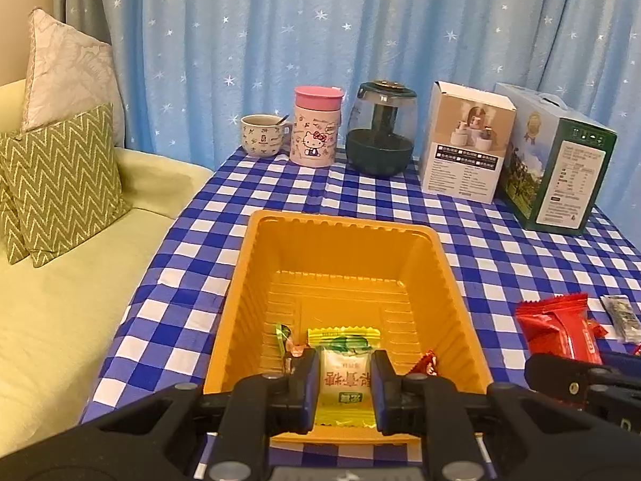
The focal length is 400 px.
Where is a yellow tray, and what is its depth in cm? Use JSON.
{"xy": [305, 271], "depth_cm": 46.3}
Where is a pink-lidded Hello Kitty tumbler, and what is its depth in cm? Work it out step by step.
Location: (314, 127)
Edges: (293, 124), (338, 128)
Span in the image = sqrt((338 - 293)^2 + (128 - 124)^2) = 45 px
Physical span: about 8.0 cm
Distance from the camera = focal length * physical span / span in the image = 400 * 8.0 / 45 = 71.1 cm
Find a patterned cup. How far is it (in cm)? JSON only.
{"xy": [264, 136], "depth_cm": 69.6}
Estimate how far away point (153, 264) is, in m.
0.44
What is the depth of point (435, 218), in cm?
61.3
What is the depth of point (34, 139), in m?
0.78
